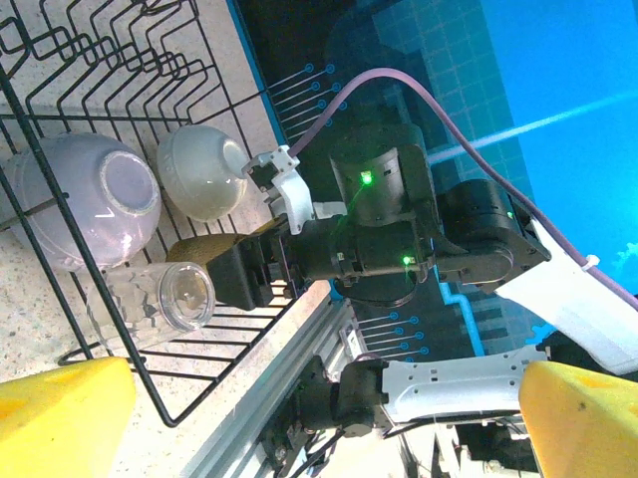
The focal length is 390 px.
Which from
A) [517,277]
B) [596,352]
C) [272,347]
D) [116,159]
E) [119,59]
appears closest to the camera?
[116,159]

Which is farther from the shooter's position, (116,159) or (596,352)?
(596,352)

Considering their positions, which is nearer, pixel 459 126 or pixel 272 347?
pixel 272 347

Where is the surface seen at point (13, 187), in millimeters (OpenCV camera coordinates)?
(-208, -35, 261)

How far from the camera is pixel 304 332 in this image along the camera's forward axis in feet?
2.143

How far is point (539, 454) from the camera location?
3.37 inches

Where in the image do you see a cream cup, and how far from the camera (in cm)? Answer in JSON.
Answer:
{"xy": [199, 170], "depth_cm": 40.8}

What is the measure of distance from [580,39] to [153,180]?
672 millimetres

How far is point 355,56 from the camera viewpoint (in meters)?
0.725

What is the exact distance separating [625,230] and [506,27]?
39.5cm

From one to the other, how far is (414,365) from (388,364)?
36 mm

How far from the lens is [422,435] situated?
106.1cm

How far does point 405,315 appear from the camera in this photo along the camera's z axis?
82.7 cm

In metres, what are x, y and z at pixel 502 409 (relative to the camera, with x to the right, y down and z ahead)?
(0.217, 0.202, 0.453)

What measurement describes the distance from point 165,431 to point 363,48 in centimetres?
68.1

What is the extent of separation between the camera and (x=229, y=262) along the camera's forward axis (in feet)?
1.071

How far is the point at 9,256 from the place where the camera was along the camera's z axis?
0.291 meters

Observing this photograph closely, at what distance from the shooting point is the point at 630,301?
1.121 ft
